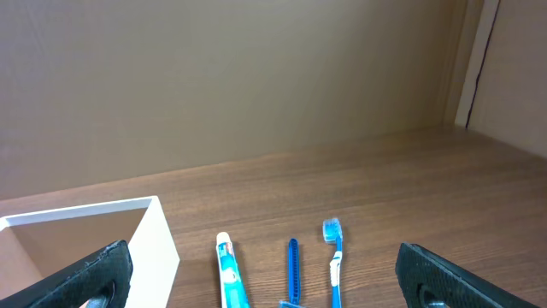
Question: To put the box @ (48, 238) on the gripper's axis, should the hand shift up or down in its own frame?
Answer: Down

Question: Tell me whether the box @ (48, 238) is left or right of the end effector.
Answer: Left

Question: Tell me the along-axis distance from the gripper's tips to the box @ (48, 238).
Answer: ~183 millimeters

